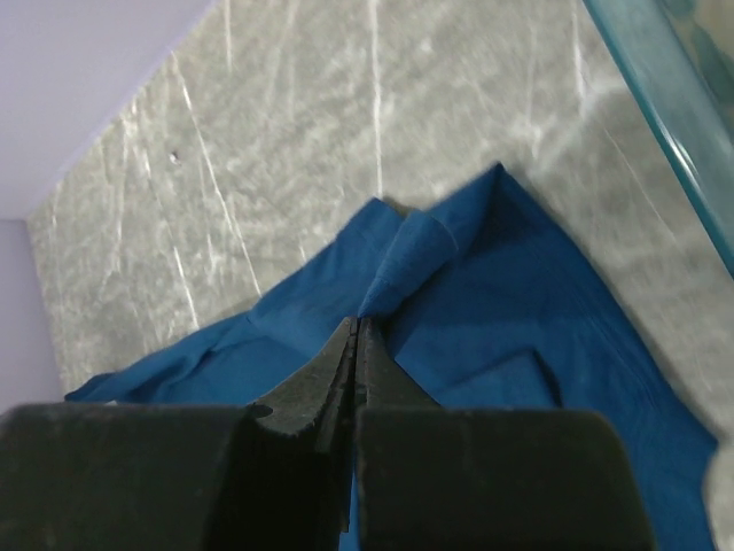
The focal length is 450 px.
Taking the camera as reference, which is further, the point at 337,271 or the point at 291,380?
the point at 337,271

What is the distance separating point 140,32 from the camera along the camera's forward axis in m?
0.381

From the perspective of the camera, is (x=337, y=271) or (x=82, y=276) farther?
(x=82, y=276)

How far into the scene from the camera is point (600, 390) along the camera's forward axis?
0.690 feet

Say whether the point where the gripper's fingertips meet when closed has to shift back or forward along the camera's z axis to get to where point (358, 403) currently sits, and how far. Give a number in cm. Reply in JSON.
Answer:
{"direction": "back", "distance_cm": 6.7}

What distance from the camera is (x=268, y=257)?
355 mm

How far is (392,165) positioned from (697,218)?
0.515 ft

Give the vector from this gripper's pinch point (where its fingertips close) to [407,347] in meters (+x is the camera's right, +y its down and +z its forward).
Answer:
(0.024, 0.025, 0.117)

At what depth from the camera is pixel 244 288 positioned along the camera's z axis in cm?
38.0

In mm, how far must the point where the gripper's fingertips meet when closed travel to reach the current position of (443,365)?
121

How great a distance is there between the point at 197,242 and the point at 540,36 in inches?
12.99

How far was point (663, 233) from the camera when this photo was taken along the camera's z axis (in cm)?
19.0

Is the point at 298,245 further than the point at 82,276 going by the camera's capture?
No

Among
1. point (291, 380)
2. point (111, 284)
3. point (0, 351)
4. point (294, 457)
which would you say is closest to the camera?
point (294, 457)

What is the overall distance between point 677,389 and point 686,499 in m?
0.048

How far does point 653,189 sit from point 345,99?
0.185 metres

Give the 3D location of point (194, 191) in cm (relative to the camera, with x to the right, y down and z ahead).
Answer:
(-16.7, -7.5, 41.2)

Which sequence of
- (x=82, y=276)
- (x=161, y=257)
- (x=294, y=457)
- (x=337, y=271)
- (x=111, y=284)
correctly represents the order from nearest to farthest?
(x=294, y=457)
(x=337, y=271)
(x=161, y=257)
(x=111, y=284)
(x=82, y=276)

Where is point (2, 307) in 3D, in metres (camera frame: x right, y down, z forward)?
(-0.619, 0.056, 0.740)

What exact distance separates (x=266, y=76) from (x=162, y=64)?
0.518ft

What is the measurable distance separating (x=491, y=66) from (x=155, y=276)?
0.401 meters

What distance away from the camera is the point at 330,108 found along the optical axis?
0.297 meters

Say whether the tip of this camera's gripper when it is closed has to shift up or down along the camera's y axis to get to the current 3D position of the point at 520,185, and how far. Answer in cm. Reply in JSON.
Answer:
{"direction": "up", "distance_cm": 6.2}

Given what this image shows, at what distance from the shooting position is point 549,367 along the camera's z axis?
225 millimetres

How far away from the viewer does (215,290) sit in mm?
409

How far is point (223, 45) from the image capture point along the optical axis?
1.182ft

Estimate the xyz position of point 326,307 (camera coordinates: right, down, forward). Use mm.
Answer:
(-34, 23, 306)
